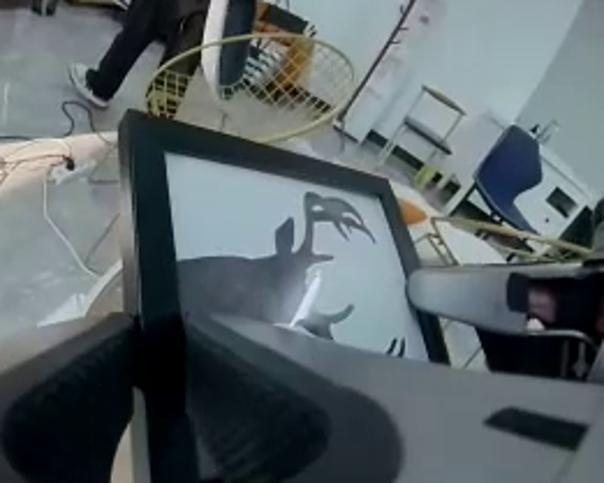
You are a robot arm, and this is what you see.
**Question:** please estimate depth for the spot at pixel (433, 199)
Answer in metres. Digits only.
**Answer:** 2.95

**Question:** What depth would a depth sensor at the camera report for the spot at pixel (359, 107)? Answer in metres. Digits only.
**Answer:** 2.82

**Question:** How far is the spot at pixel (457, 8) from me, looking through this camera? Answer in metres. Digits only.
**Answer:** 2.47

**Question:** Which has the larger depth value, the spot at pixel (382, 17) or the spot at pixel (107, 86)?
**Answer:** spot at pixel (382, 17)

**Question:** Along the viewing direction, how far away is the spot at pixel (454, 130)? Answer in metres. Digits only.
**Answer:** 2.99

**Question:** For this image, is the spot at pixel (38, 259) less than 0.6 metres away from the camera?
**Answer:** No.

